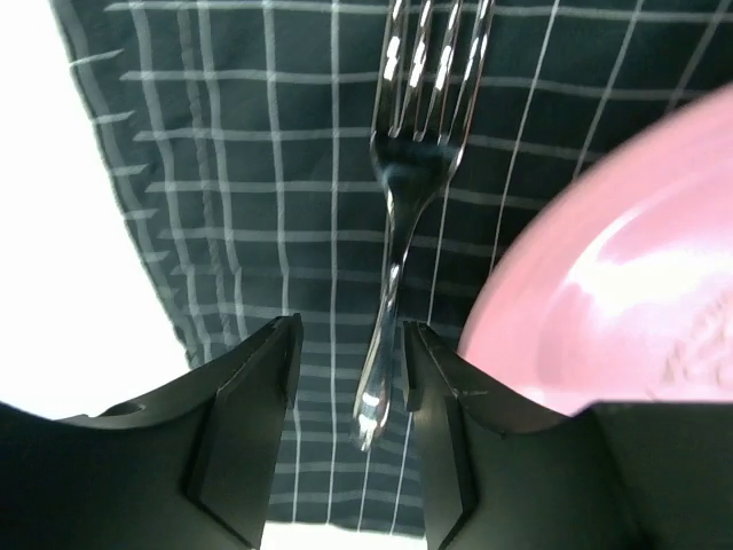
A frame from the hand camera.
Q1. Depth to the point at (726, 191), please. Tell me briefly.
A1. Somewhere near 118mm.

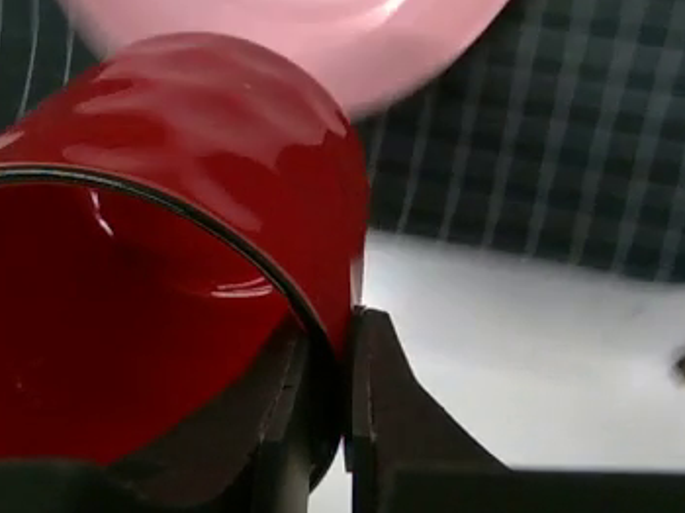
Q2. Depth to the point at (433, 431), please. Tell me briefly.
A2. Somewhere near 87mm.

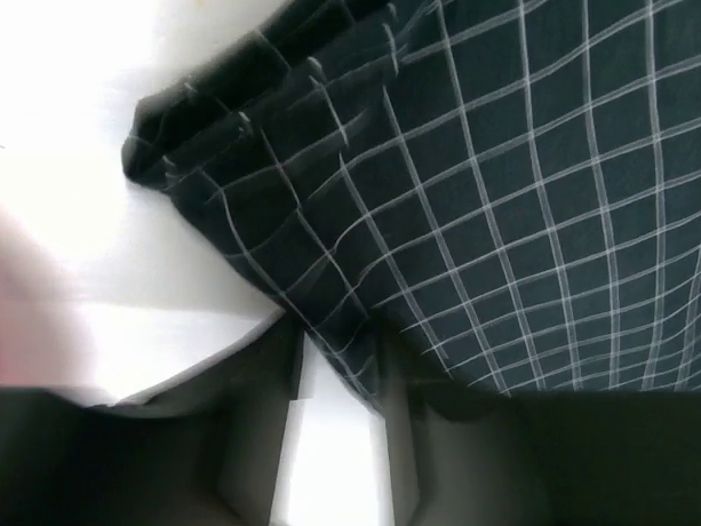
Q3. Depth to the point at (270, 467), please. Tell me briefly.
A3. Somewhere near 93mm.

